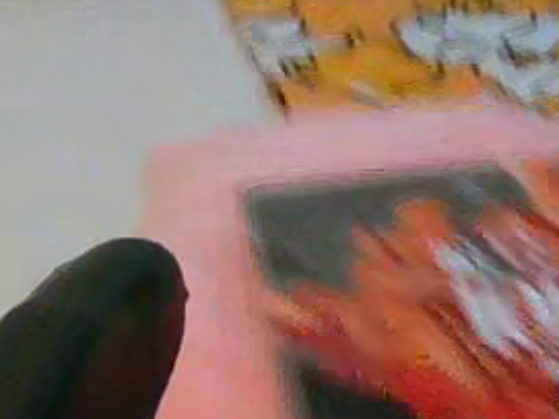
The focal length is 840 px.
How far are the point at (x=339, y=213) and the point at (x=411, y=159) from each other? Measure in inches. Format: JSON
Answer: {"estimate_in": 1.9}
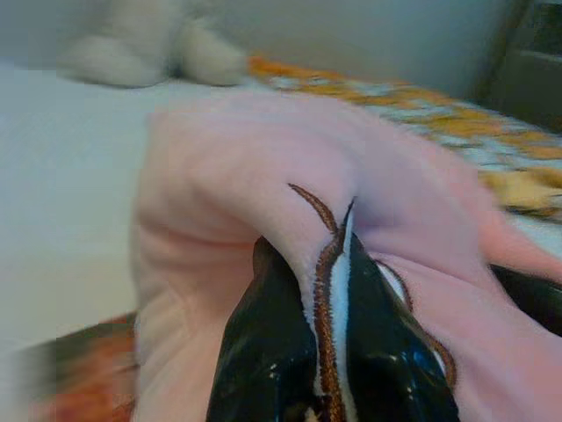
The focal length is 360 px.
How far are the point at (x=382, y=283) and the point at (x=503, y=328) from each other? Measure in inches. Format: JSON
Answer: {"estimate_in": 2.3}
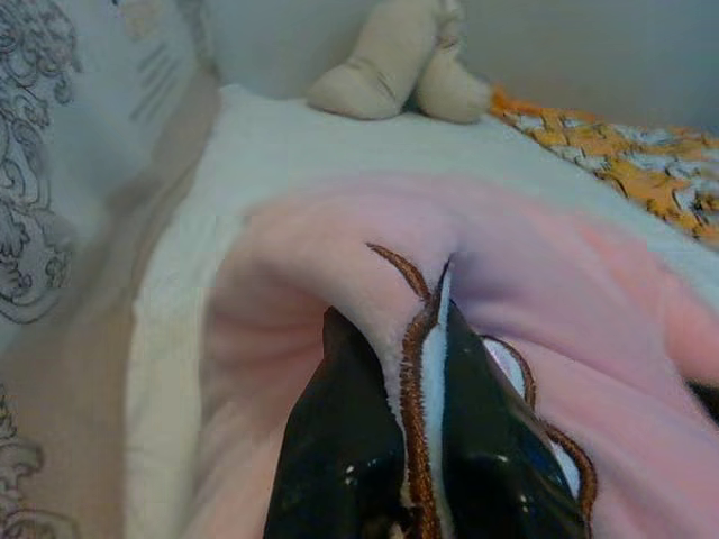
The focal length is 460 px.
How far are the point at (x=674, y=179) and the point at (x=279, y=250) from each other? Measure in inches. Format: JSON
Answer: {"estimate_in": 47.9}
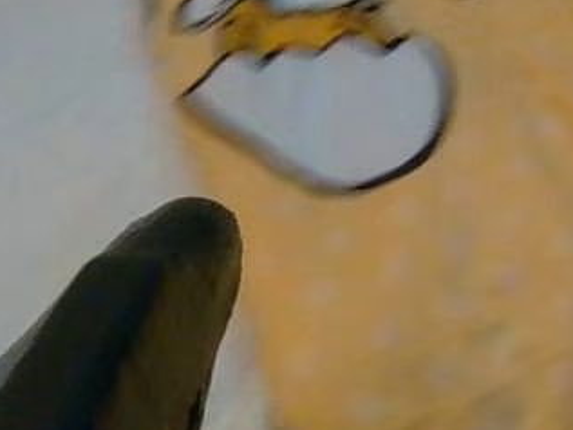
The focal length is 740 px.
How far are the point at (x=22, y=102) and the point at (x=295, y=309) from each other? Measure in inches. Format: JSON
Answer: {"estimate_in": 8.1}
